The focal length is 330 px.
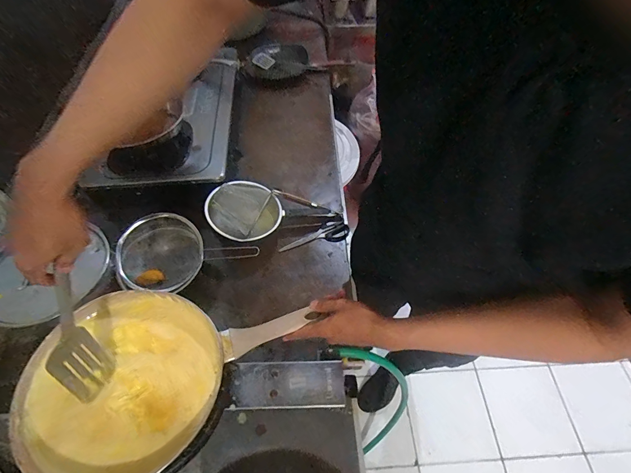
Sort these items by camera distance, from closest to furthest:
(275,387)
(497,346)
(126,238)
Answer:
(497,346) → (275,387) → (126,238)

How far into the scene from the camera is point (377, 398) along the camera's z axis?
1234 mm

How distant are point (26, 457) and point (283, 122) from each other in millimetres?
1053

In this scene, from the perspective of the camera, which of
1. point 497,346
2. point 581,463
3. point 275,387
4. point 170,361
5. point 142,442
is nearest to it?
point 497,346

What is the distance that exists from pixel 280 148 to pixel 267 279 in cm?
49.2

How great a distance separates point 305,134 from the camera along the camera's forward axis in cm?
118.2

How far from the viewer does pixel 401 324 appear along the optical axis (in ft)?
1.513

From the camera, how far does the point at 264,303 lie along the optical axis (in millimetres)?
822

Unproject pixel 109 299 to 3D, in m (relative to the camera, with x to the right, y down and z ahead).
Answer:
(-0.368, 0.113, 0.595)

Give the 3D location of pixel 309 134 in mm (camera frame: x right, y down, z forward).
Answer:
(-21, -363, 1188)

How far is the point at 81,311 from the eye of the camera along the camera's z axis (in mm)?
579

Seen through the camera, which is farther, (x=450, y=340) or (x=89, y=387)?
(x=89, y=387)

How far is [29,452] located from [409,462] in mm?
1128

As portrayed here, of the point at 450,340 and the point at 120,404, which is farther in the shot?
the point at 120,404

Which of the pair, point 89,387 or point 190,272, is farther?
point 190,272

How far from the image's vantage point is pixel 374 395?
1.237m

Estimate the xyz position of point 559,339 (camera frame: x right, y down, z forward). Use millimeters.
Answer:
(269, 113, 367)

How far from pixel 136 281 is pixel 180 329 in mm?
251

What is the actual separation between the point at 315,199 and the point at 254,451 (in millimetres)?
636

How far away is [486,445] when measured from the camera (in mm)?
1206

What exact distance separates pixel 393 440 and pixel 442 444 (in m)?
0.180

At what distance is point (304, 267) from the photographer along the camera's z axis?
870 millimetres

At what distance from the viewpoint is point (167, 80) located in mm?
385
